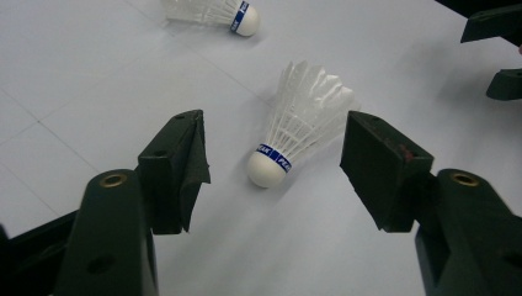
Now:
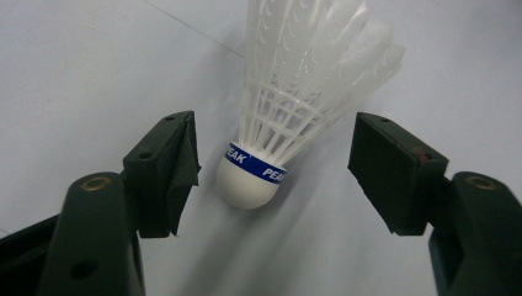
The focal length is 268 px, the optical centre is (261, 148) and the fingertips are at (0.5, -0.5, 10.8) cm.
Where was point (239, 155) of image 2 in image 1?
[266, 149]
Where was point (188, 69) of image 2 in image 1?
[235, 106]
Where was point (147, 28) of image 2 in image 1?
[213, 80]
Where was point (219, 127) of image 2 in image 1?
[250, 142]
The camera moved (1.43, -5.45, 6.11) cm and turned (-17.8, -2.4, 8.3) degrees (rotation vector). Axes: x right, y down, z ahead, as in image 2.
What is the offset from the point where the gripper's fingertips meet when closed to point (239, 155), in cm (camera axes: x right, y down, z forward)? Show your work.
In image 1: (266, 149)
Lens distortion: small
Corrected for the turn = (266, 149) rotated by (17.8, 2.4, -8.3) degrees = (272, 62)
Parallax in y = 62 − 155 = -93 px
Pixels from centre = 62 − 148 = -86 px
Depth = (focal length × move down − pixels from centre × move ahead) ÷ parallax = (268 × (-5.45) − (-86) × 6.11) ÷ (-93) = (-1460.6 − (-525.46)) ÷ (-93) = -935.14 ÷ (-93) = 10.1 cm
Right of the camera = (x − centre x) × depth ÷ focal length = (239 − 261) × 10.1 ÷ 268 = -0.8 cm
Down from the camera = (y − centre y) × depth ÷ focal length = (155 − 148) × 10.1 ÷ 268 = 0.3 cm
From the fingertips = (right, down, depth) − fingertips = (-0.8, 0.3, 10.1) − (0.5, -0.5, 10.8) = (-1.3, 0.8, -0.7) cm
Between the fingers? yes
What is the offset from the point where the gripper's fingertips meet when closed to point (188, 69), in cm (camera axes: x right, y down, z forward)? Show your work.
In image 1: (235, 106)
Lens distortion: small
Corrected for the turn = (235, 106) rotated by (17.8, 2.4, -8.3) degrees = (231, 18)
Parallax in y = 18 − 69 = -51 px
Pixels from centre = 18 − 148 = -130 px
Depth = (focal length × move down − pixels from centre × move ahead) ÷ parallax = (268 × (-5.45) − (-130) × 6.11) ÷ (-51) = (-1460.6 − (-794.3)) ÷ (-51) = -666.3 ÷ (-51) = 13.1 cm
Right of the camera = (x − centre x) × depth ÷ focal length = (188 − 261) × 13.1 ÷ 268 = -3.6 cm
Down from the camera = (y − centre y) × depth ÷ focal length = (69 − 148) × 13.1 ÷ 268 = -3.9 cm
From the fingertips = (right, down, depth) − fingertips = (-3.6, -3.9, 13.1) − (0.5, -0.5, 10.8) = (-4.1, -3.4, 2.3) cm
Between the fingers? no
